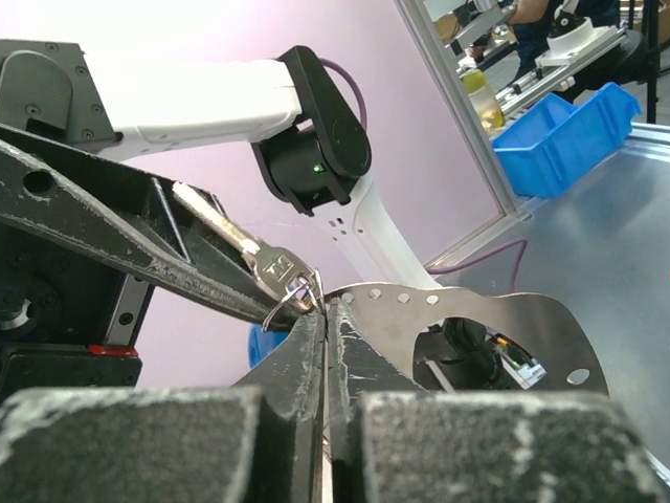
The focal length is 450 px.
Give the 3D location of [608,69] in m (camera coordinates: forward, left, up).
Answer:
(1.321, -0.807, 0.535)

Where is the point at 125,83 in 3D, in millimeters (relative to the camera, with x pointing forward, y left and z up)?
(275, 129, 103)

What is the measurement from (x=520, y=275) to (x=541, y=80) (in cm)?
75.7

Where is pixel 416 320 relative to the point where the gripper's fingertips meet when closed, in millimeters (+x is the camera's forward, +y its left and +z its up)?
(17, -32, -7)

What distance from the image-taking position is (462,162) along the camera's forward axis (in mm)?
827

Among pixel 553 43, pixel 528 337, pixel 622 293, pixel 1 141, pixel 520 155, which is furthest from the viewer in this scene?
pixel 553 43

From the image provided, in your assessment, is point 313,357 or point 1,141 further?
point 1,141

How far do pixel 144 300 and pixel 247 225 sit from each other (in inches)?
24.04

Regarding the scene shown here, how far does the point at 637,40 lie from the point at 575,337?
1.60m

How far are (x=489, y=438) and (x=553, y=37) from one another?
4.795 feet

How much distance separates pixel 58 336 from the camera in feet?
0.59

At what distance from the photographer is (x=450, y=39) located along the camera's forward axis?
2.877ft

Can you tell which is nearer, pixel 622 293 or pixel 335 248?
pixel 622 293

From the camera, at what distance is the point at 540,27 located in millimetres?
1361

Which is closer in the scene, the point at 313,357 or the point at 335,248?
the point at 313,357

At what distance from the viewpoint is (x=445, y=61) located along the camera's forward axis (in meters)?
0.74

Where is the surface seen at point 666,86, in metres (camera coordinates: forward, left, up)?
(2.338, -1.728, 0.860)

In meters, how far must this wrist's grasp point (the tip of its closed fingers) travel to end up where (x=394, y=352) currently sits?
0.03

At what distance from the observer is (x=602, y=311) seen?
57.8 cm

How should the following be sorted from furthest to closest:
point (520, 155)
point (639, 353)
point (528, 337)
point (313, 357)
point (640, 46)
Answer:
point (640, 46)
point (520, 155)
point (639, 353)
point (528, 337)
point (313, 357)

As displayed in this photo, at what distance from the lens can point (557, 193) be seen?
2.662ft

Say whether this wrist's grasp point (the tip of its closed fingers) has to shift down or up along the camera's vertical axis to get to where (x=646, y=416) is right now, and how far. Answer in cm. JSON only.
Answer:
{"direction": "down", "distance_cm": 14.9}

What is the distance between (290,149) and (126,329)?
26.5cm

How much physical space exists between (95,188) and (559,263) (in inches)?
26.99

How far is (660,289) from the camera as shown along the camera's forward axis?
0.56 metres

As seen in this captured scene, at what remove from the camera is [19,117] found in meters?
0.21

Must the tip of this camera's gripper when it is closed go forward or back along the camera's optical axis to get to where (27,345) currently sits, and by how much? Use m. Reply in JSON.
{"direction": "forward", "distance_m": 0.019}
